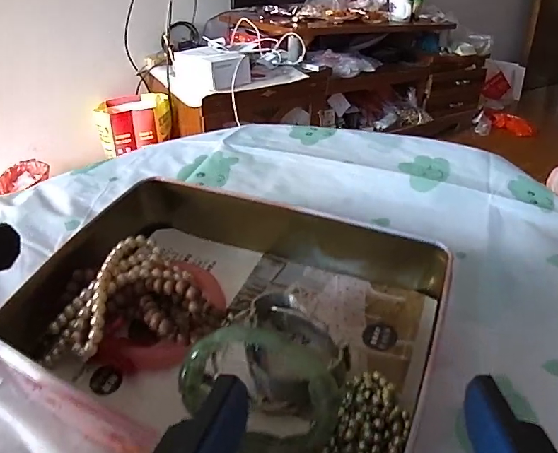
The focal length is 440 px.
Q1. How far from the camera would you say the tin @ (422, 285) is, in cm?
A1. 23.5 cm

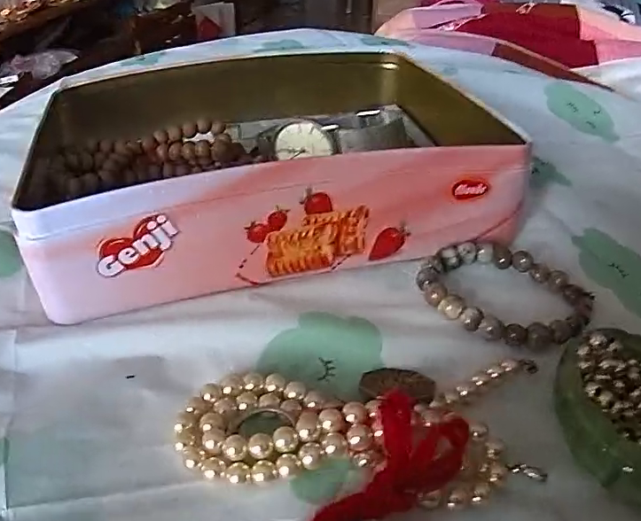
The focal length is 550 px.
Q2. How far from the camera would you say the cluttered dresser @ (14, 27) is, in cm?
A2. 113.3 cm

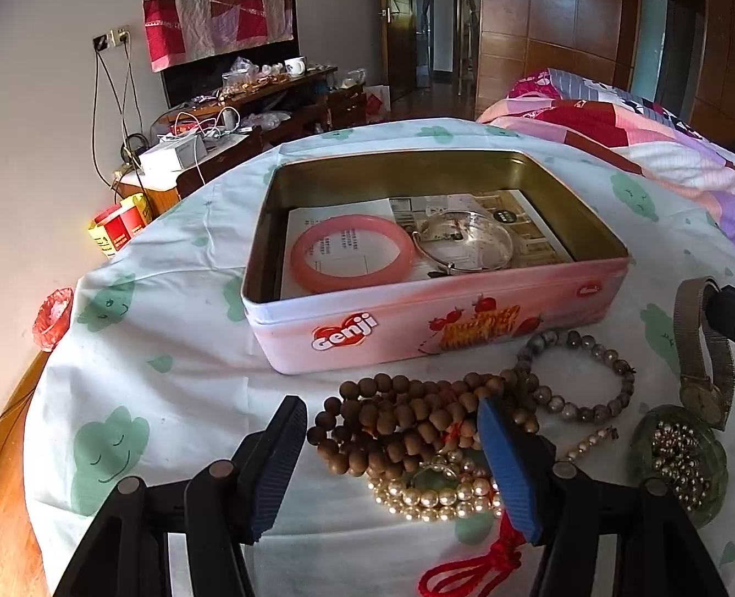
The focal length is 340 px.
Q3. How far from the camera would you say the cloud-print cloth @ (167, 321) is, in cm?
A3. 18.0 cm

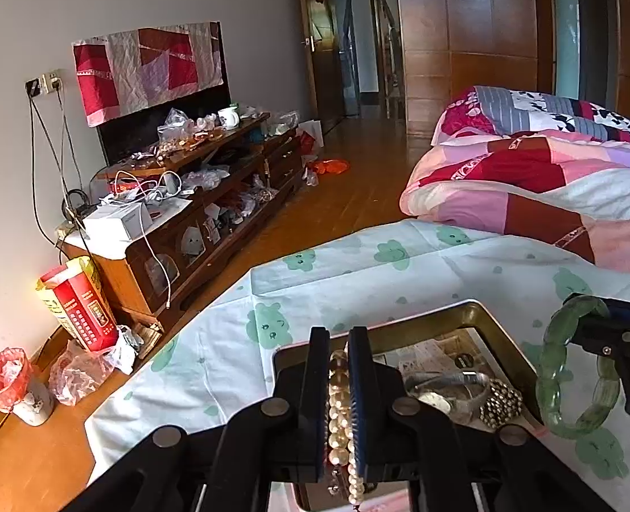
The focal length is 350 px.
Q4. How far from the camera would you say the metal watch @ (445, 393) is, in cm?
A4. 24.5 cm

